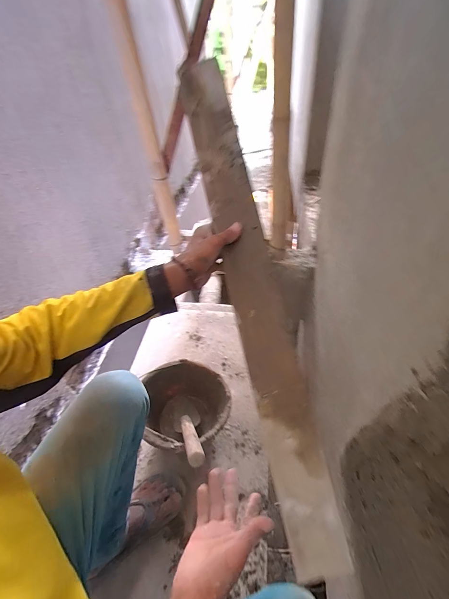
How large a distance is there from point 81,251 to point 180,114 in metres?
0.675

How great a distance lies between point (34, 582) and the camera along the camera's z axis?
27.2cm

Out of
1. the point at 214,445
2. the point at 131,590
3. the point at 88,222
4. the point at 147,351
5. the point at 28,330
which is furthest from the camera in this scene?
the point at 88,222

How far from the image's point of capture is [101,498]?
428mm

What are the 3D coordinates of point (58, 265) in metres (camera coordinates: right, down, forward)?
(-0.607, -0.126, 1.018)

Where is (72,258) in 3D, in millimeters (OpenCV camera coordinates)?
(-601, -160, 1100)

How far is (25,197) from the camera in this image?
2.863 ft

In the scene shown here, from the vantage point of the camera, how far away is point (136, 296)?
1.275 ft

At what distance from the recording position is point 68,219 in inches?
42.30

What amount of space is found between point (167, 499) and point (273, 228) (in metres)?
1.167

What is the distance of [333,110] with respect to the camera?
1.066m

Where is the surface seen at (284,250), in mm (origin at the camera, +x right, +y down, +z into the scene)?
(312, -252, 1442)

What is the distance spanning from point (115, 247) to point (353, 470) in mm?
1337

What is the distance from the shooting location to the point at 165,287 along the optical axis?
0.399 meters

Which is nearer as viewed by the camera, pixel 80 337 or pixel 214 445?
pixel 80 337

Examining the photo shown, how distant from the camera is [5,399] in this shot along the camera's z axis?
34.6 centimetres

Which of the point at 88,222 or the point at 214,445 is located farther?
the point at 88,222

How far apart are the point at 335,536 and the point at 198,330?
0.789m

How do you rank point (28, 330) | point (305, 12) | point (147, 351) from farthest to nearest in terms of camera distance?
point (305, 12), point (147, 351), point (28, 330)

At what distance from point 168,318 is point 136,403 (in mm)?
702

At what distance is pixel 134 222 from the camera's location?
1.560 metres

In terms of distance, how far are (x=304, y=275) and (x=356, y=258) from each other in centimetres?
72.9
